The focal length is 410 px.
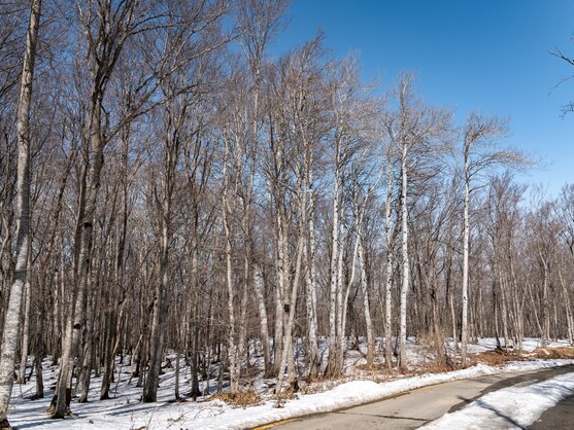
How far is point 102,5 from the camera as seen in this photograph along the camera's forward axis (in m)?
9.39

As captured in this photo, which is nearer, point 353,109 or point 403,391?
point 403,391

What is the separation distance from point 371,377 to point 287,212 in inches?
300

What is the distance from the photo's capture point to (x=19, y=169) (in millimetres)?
7694

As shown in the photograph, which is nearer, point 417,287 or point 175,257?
point 175,257

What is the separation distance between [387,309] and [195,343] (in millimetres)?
9260

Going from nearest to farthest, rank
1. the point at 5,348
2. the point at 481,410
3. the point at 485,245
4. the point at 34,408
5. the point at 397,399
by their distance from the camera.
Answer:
the point at 5,348, the point at 481,410, the point at 397,399, the point at 34,408, the point at 485,245

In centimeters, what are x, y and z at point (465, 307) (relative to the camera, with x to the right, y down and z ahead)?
(930, 481, 2133)

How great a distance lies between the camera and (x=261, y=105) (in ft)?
50.0

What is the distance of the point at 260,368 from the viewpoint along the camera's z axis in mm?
22477

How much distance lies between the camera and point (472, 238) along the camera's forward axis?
36.5 m

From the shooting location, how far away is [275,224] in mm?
14568

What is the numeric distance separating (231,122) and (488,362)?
18.9 m

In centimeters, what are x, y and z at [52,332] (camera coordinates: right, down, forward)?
(-2076, 1042, 3587)

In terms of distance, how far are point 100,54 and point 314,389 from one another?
11545 mm

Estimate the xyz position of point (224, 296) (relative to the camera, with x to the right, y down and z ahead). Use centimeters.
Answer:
(-350, 456, 2268)

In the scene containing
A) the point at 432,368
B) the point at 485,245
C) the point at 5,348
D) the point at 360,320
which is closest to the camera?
the point at 5,348

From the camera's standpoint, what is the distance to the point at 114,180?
716 inches

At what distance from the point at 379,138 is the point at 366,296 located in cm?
846

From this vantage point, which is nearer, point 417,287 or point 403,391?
point 403,391

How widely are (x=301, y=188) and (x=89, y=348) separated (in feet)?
36.5

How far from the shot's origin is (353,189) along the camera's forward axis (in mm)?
22805

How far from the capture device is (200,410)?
30.7ft
